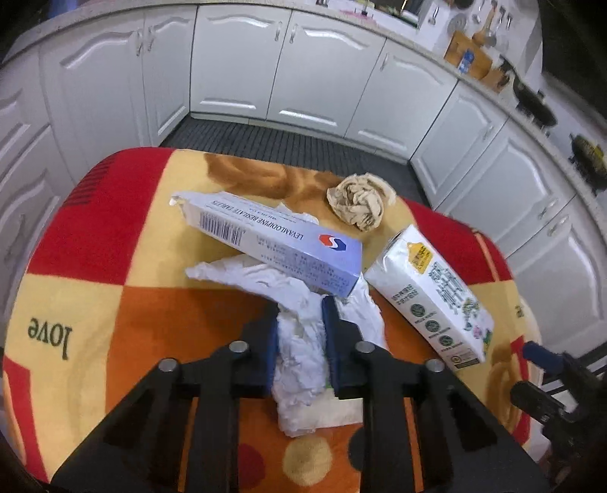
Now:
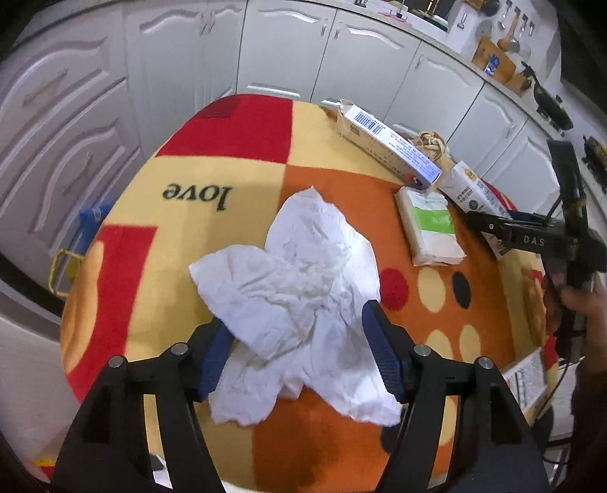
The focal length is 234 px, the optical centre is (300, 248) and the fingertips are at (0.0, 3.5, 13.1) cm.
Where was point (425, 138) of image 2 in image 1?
[350, 191]
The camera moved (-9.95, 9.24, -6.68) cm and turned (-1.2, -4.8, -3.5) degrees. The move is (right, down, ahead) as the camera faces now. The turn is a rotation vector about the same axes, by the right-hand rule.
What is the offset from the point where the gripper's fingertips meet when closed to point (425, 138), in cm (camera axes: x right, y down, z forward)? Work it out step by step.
Same point in image 1: (350, 191)
Lens distortion: too large to triangulate
Depth ≈ 23.7 cm
Right of the camera ≈ 15.5 cm
Down from the camera ≈ -13.6 cm
From the fingertips = (right, down, depth) − fingertips = (15.5, -13.6, 23.7) − (0.0, 3.5, 13.1) = (15.5, -17.1, 10.6) cm
Is that point where the fingertips would close? no
